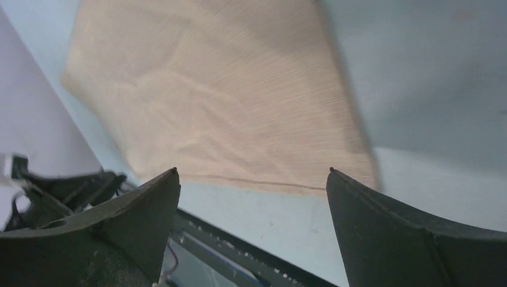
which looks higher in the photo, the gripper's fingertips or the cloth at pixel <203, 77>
The cloth at pixel <203, 77>.
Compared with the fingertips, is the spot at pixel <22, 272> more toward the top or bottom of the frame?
Bottom.
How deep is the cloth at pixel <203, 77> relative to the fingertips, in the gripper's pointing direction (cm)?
10.1 cm.
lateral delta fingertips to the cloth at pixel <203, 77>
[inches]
1.7 in left.
